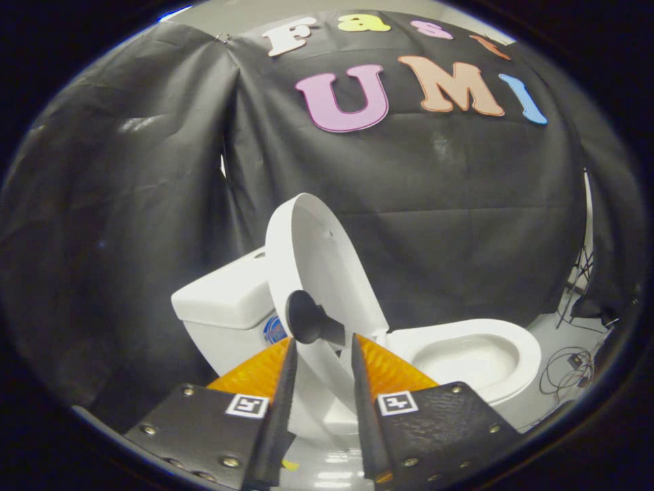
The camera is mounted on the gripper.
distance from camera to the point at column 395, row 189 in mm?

680 mm.

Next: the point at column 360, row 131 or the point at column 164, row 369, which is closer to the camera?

The point at column 164, row 369.

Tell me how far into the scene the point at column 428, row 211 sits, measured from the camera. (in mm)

667 mm.

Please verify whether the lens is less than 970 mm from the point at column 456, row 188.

Yep.

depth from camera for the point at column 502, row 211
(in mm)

586 mm.

